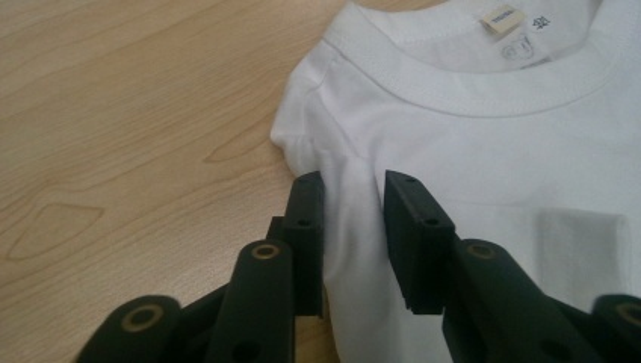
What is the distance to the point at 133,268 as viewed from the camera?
10.6 cm

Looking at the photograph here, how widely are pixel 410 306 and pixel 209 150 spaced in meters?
0.09

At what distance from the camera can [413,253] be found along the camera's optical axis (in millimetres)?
73

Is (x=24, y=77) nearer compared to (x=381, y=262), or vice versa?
(x=381, y=262)

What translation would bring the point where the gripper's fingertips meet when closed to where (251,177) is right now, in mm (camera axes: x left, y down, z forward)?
(34, -9, 4)

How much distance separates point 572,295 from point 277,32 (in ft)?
0.46

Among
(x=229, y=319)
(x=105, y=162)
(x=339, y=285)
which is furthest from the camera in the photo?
(x=105, y=162)

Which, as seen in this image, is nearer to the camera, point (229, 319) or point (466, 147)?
point (229, 319)

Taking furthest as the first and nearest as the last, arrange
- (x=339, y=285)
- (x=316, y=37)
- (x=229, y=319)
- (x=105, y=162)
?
(x=316, y=37) > (x=105, y=162) > (x=339, y=285) > (x=229, y=319)

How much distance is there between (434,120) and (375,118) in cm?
2.1

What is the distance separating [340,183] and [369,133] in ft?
0.08

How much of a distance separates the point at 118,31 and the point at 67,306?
109mm

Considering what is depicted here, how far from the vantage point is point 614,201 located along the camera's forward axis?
0.12 meters

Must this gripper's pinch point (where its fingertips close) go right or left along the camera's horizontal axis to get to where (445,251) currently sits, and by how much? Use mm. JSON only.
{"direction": "right", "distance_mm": 18}

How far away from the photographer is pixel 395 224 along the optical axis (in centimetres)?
8.5

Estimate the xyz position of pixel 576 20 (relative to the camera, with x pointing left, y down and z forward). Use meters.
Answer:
(-0.117, -0.074, 0.149)

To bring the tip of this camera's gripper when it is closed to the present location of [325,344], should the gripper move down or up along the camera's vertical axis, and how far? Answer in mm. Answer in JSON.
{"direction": "down", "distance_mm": 39}

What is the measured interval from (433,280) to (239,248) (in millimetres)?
63

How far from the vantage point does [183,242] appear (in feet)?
0.36

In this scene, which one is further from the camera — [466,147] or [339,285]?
[466,147]

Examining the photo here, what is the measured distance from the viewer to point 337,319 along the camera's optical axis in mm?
85

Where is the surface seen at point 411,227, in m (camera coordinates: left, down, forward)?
(-0.021, 0.010, 0.074)

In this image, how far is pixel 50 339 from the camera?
9.8 cm

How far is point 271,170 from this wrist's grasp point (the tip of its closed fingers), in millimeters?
30

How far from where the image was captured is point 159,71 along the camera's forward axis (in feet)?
0.43

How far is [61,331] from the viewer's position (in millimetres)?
99

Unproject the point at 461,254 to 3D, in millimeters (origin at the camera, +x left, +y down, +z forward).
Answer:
(-29, 15, 67)
